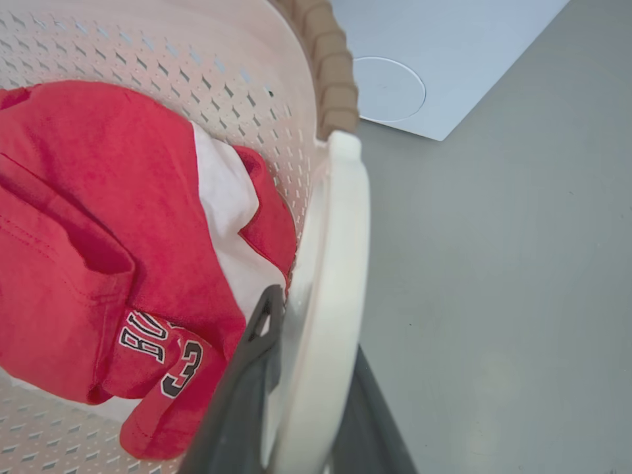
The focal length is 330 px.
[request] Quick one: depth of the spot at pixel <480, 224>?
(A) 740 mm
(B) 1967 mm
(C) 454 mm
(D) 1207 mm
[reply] (C) 454 mm
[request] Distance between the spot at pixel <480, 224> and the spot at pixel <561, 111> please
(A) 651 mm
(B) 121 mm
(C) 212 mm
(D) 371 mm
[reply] (C) 212 mm
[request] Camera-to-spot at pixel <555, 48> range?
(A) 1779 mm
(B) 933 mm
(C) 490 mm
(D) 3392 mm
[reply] (C) 490 mm
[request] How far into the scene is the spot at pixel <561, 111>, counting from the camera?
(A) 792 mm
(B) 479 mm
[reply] (B) 479 mm
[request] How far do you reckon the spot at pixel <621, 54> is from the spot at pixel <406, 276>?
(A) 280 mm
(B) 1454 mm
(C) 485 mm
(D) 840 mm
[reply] (C) 485 mm
